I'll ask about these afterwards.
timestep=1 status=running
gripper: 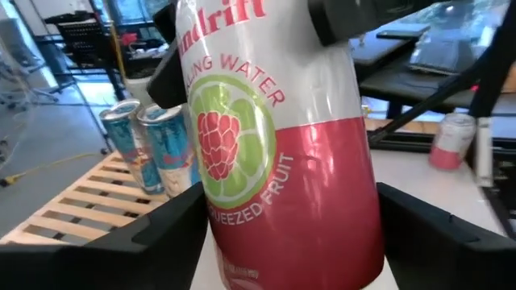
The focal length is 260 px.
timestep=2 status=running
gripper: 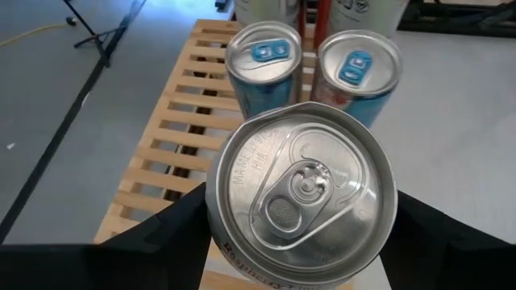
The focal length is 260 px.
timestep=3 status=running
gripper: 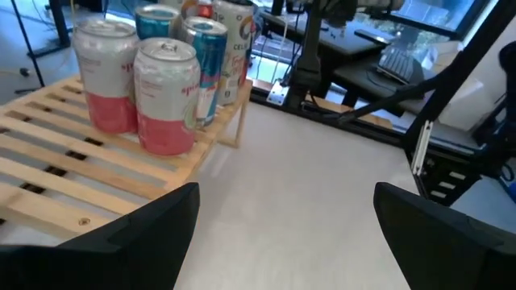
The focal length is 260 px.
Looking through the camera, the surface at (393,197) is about 9.1 cm away.
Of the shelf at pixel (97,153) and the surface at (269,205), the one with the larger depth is the surface at (269,205).
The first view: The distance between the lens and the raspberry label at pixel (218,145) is 7.9 cm.
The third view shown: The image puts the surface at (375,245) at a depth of 49.1 cm.
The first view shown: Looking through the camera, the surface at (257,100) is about 7.4 cm away.
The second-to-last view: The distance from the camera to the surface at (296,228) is 7.5 cm.
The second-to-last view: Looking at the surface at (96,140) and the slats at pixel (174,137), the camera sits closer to the slats at pixel (174,137).
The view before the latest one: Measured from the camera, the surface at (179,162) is 28.2 cm away.
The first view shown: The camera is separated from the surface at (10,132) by 300.7 cm.
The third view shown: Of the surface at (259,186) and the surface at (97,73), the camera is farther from the surface at (259,186).
